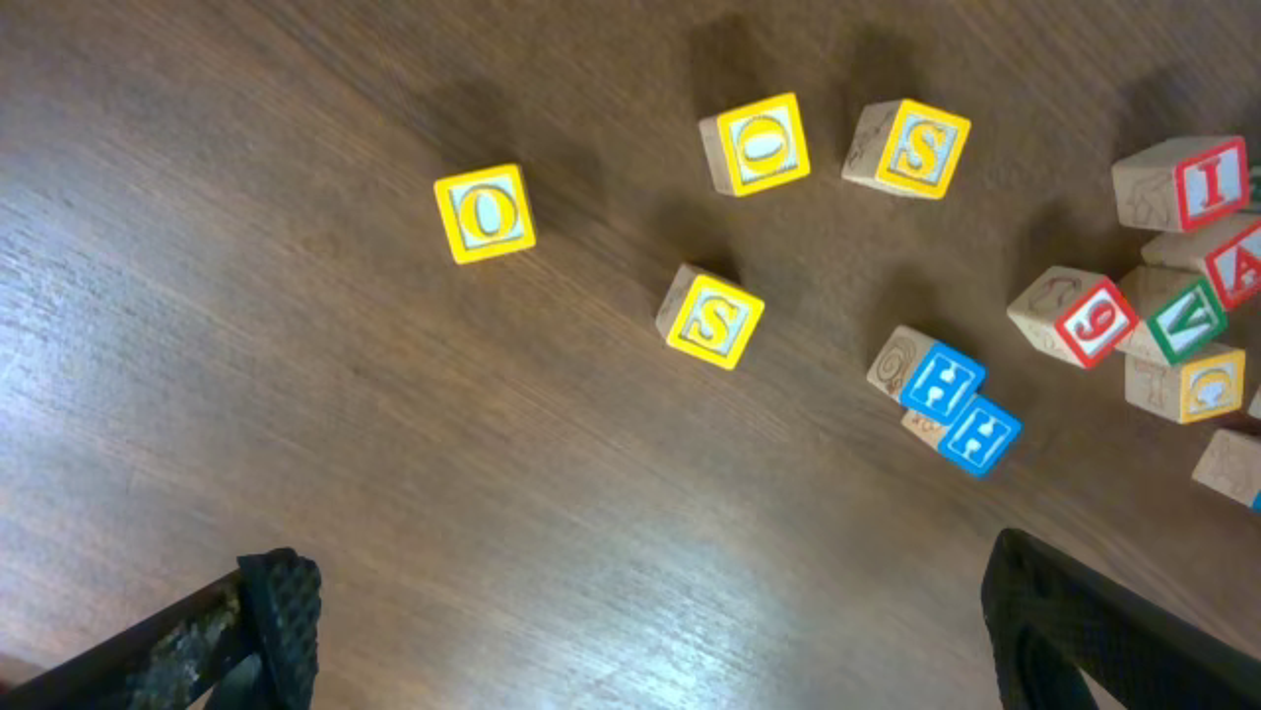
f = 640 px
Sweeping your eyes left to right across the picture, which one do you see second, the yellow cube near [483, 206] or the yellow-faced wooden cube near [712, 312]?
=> the yellow-faced wooden cube
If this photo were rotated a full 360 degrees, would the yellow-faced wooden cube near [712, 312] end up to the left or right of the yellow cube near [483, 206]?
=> right
